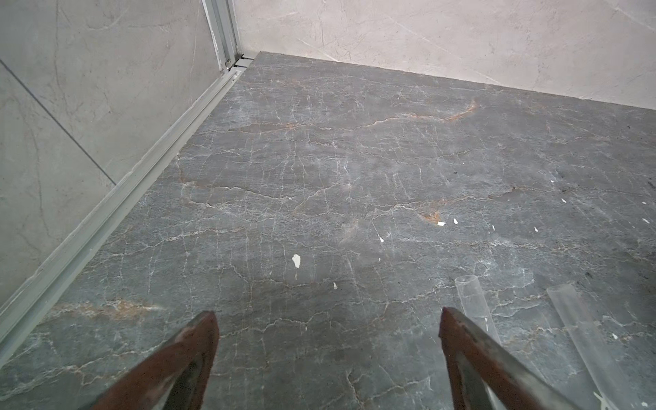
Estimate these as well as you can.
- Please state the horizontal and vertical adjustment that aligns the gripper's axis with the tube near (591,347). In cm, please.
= right: 17.5 and down: 6.6
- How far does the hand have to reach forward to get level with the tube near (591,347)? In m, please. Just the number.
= 0.031
